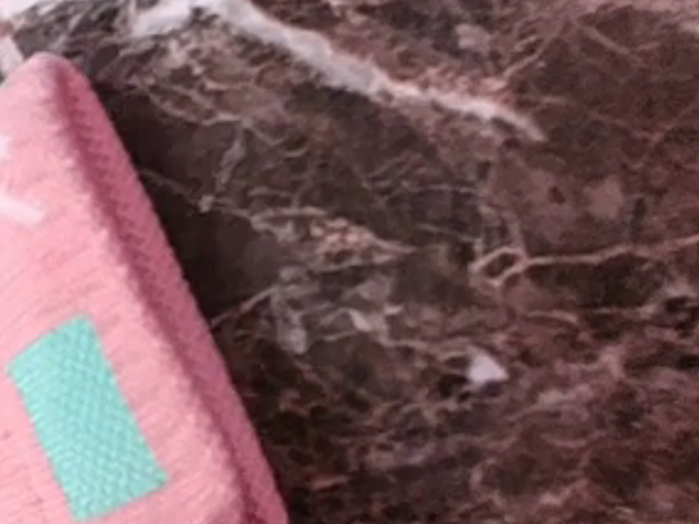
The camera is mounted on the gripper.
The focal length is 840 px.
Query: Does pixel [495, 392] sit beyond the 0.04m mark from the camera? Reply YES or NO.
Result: YES
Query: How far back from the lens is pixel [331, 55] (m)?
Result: 0.096m
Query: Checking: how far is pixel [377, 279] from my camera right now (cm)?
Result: 9.5cm
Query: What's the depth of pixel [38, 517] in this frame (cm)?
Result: 9.8cm
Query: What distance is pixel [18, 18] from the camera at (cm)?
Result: 10.9cm
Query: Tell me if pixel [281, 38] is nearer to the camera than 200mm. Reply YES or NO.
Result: YES
